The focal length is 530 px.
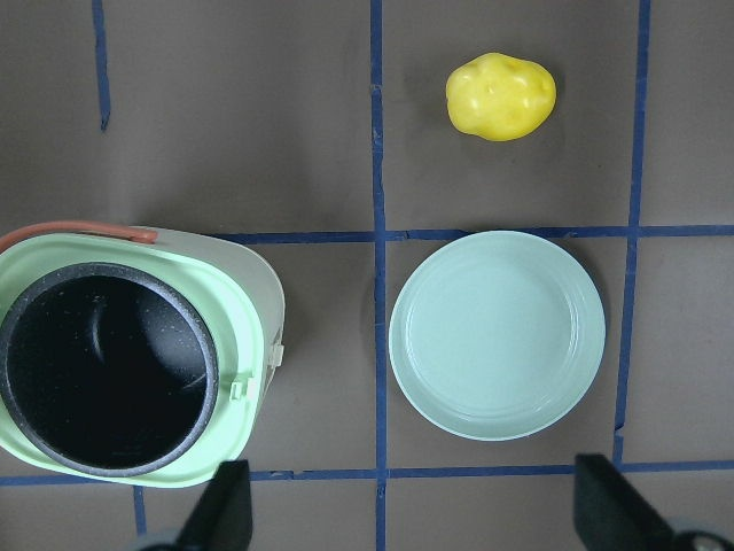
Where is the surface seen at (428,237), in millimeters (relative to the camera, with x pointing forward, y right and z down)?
(502, 51, -33)

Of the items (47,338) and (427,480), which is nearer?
(47,338)

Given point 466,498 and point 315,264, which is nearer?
point 315,264

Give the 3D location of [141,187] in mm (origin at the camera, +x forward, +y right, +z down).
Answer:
(490, -215, -78)

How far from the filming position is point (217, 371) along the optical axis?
0.33m

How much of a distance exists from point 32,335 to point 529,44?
455mm

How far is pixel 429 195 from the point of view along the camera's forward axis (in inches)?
19.52

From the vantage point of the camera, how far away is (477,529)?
1.809ft

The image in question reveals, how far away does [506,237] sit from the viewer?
0.48 metres

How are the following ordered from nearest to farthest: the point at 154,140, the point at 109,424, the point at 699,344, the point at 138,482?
the point at 138,482, the point at 109,424, the point at 154,140, the point at 699,344

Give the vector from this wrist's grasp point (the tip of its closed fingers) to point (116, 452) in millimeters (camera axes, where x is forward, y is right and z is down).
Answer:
(182, -177, 57)

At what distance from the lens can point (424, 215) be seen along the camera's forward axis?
49.9 centimetres

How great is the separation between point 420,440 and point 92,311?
32.5 centimetres

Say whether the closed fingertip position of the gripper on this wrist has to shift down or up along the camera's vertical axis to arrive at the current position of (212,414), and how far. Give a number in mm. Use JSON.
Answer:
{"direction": "down", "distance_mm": 30}

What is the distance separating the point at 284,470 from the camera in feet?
1.76

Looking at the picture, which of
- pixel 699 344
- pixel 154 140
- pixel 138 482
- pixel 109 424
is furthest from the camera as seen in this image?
pixel 699 344

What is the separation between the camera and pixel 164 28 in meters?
0.47

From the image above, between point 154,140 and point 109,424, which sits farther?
point 154,140

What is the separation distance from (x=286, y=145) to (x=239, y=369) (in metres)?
0.23

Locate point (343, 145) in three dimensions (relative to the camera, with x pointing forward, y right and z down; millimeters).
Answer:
(487, -28, -117)

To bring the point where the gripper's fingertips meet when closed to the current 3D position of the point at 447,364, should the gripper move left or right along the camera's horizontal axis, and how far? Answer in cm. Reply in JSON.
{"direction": "right", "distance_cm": 6.0}

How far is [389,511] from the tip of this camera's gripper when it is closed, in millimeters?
430

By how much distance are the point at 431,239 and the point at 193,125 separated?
24.3 cm

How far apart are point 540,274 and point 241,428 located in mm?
303

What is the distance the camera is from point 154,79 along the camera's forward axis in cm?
47.6

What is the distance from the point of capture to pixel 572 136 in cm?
48.8

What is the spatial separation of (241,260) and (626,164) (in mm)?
359
